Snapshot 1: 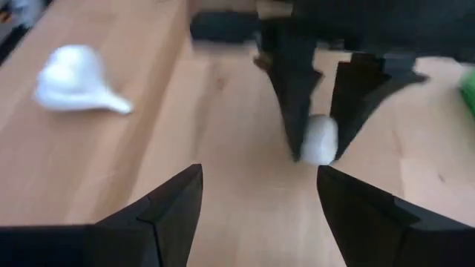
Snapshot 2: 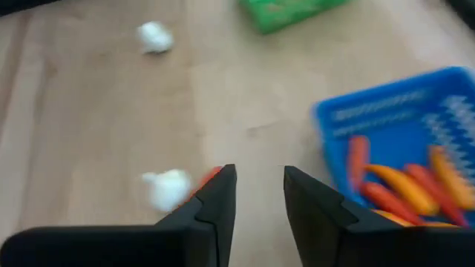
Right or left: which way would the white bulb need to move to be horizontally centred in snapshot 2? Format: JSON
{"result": "right"}
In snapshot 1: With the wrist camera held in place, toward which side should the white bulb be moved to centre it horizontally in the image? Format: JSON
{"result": "left"}
